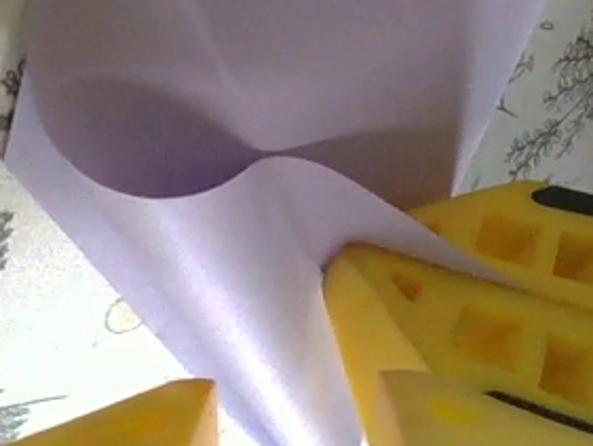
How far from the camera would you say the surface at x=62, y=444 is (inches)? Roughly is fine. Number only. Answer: 3
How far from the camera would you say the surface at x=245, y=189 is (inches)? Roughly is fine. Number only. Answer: 5
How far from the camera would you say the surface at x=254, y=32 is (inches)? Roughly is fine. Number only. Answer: 4
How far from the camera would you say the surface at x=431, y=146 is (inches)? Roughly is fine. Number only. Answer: 6
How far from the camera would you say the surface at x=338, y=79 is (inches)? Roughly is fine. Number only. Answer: 5
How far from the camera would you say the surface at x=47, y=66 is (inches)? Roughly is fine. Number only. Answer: 4
